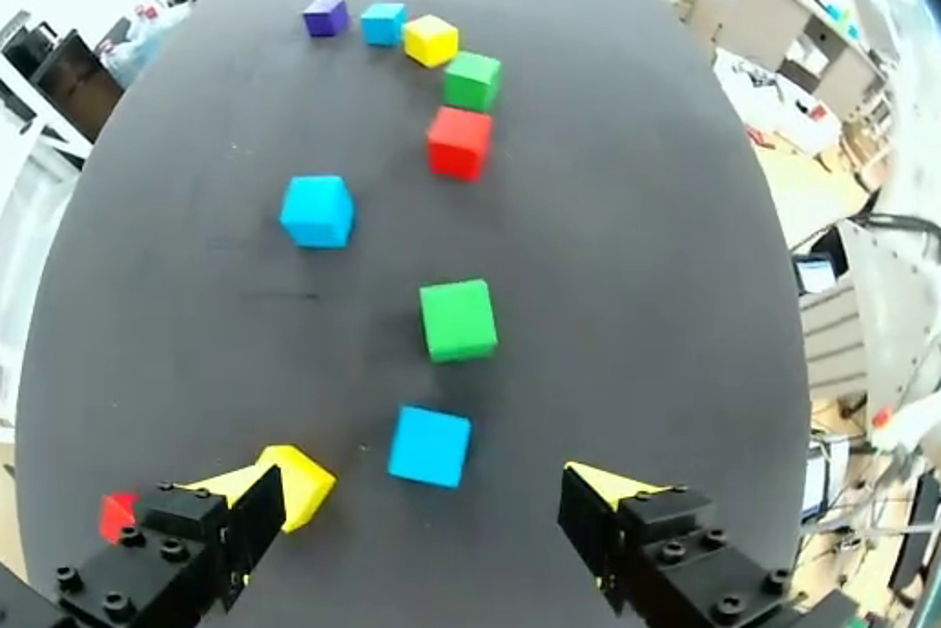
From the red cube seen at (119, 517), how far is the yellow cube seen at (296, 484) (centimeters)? 12.7 centimeters.
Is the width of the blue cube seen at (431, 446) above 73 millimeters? No.
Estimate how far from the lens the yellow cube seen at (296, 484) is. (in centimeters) 15.9 centimeters.
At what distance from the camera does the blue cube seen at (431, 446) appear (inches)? 6.2 inches.
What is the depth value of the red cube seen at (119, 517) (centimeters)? 15.3 centimeters.
